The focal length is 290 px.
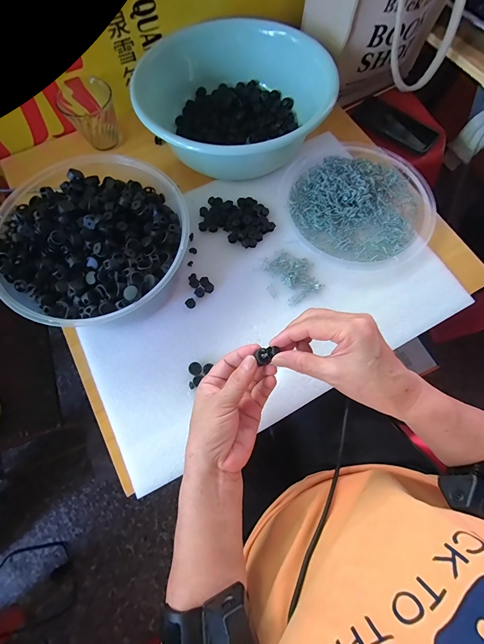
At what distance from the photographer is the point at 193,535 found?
0.264m

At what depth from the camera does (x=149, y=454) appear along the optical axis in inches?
14.70

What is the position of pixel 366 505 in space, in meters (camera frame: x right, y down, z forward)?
(0.125, 0.185, 0.290)

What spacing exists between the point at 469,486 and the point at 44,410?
71.2 cm

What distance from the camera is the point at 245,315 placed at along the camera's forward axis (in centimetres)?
43.1

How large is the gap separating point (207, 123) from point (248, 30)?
5.90 inches

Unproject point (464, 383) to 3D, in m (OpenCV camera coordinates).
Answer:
(0.689, 0.191, 0.894)

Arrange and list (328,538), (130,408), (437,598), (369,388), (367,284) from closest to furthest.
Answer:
(437,598), (369,388), (328,538), (130,408), (367,284)

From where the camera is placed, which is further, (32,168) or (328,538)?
(32,168)

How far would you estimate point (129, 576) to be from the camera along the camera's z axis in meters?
0.823

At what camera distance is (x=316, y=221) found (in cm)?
46.3

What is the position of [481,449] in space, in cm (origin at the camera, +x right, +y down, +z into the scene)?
(22.6, 12.0, 27.2)

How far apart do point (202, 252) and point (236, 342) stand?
158 mm

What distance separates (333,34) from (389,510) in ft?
2.370

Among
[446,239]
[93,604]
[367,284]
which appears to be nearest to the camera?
[367,284]

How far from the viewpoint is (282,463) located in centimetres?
47.7

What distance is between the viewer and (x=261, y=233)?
0.462 metres

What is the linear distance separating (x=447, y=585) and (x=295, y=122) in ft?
2.070

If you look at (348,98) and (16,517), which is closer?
(348,98)

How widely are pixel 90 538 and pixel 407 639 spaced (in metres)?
1.000

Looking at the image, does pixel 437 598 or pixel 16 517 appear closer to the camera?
pixel 437 598

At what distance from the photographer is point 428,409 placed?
0.869 ft

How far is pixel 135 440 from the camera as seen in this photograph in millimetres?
378
